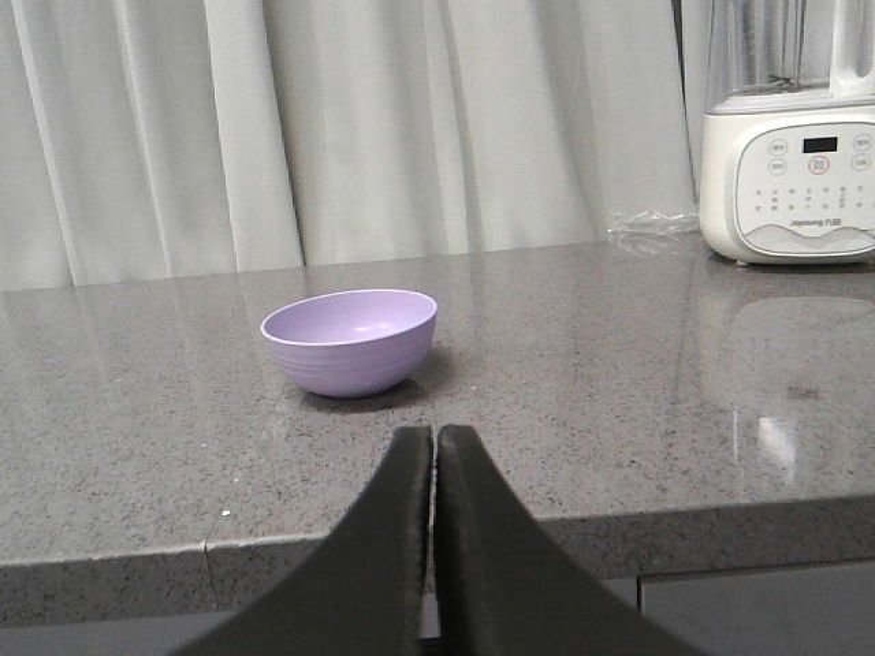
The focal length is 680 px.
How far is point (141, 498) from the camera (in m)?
0.40
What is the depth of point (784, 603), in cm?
37.4
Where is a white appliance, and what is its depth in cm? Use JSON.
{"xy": [788, 151], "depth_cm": 67.2}
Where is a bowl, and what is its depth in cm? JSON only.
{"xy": [347, 345], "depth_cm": 45.0}
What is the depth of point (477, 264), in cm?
88.9
